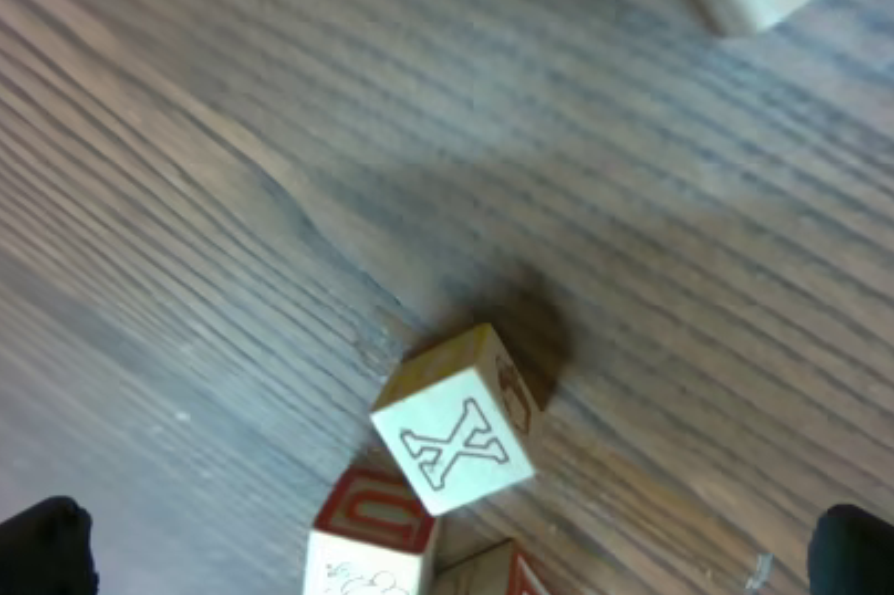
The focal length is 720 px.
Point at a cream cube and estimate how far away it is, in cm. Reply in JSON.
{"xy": [456, 414], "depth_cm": 16.3}
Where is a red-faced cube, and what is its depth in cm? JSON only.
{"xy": [372, 531], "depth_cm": 18.3}
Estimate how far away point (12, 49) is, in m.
0.19
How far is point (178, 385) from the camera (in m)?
0.21
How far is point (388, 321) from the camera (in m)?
0.19
